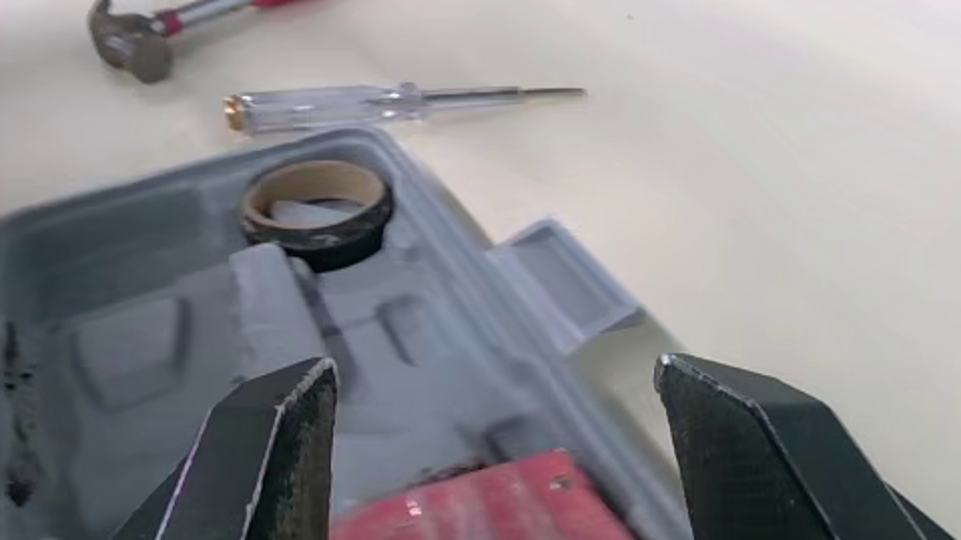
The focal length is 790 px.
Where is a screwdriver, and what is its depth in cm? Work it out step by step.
Position in the image: (402, 99)
Edge pixels: (225, 116), (583, 90)
Size in pixels = sqrt((583 - 225)**2 + (116 - 90)**2) = 359 px
Real size ~ 13.1 cm
Distance from the camera = focal length * real size / size in pixels = 790 * 13.1 / 359 = 28.8 cm
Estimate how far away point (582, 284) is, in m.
0.195
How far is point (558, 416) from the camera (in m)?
0.162
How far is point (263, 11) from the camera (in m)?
0.374
